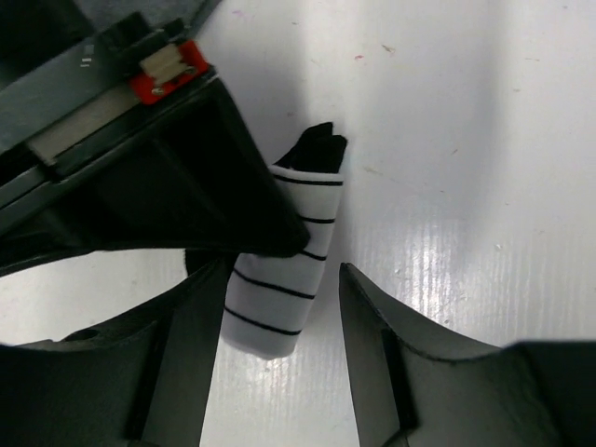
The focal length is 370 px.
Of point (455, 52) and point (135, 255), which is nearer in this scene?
point (455, 52)

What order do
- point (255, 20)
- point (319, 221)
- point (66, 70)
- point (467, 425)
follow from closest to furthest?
point (467, 425)
point (66, 70)
point (319, 221)
point (255, 20)

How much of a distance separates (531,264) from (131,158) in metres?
0.177

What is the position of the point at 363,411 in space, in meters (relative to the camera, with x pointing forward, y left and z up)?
(0.096, -0.018, -0.049)

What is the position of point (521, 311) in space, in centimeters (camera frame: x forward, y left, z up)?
(17.3, -10.8, -4.1)

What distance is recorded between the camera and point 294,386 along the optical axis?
0.187m

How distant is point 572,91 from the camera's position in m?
0.166

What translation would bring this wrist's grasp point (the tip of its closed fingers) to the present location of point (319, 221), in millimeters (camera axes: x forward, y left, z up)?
(7, -16, 20)

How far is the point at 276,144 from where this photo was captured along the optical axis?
18.3 cm

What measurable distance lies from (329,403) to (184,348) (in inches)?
4.61

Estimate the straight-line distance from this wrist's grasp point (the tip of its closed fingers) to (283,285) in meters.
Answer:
0.012

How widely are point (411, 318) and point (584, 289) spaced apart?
0.134 metres

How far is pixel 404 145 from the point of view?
6.92 inches

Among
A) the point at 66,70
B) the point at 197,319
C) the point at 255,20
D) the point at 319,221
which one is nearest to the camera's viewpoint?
the point at 66,70

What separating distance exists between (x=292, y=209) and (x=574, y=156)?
0.134 m

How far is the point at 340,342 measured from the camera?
184mm

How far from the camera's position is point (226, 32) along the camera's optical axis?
0.183 meters

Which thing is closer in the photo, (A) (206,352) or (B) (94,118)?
(B) (94,118)

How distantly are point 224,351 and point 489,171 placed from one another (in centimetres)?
15.9

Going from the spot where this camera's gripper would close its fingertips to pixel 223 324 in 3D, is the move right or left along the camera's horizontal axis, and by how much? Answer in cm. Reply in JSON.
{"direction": "left", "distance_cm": 2.7}

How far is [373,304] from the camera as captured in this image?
0.097 meters

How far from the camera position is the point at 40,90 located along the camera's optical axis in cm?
8.2

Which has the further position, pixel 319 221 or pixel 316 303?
pixel 316 303

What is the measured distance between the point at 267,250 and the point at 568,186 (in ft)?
0.468

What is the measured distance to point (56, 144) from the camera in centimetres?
9.1

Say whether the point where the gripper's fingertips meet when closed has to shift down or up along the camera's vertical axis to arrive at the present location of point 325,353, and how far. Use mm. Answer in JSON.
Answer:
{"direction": "down", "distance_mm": 47}

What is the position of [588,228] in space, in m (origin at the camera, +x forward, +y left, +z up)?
(0.168, -0.136, -0.001)
